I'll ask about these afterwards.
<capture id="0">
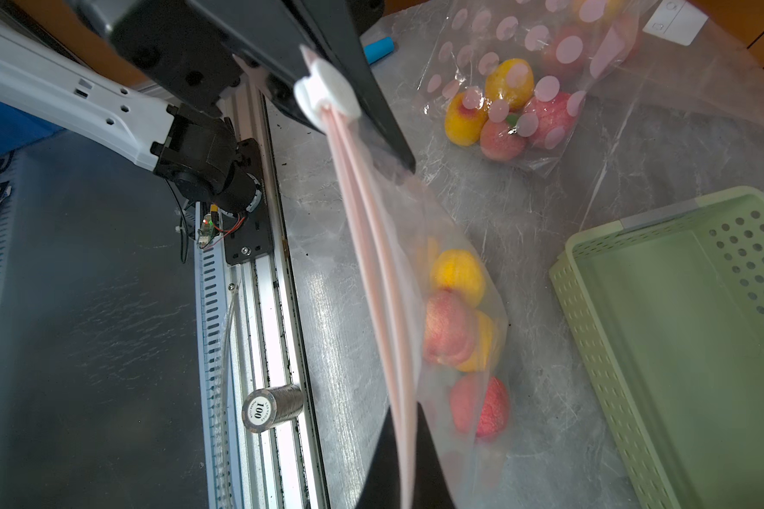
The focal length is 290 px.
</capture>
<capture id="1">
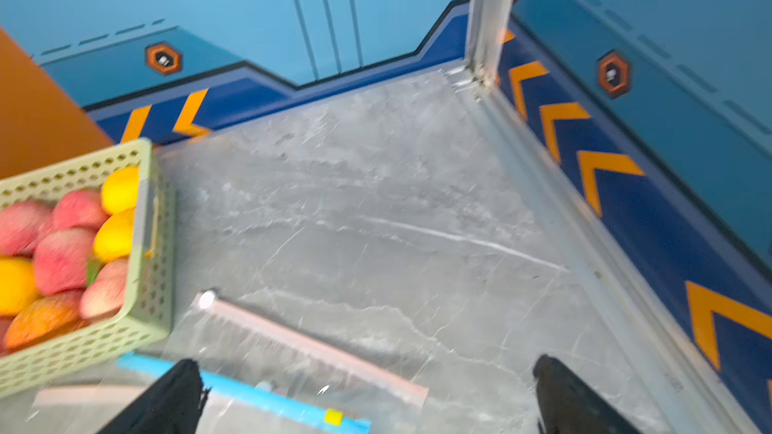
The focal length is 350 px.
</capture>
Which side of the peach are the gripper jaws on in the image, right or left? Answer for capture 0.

left

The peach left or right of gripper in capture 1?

left

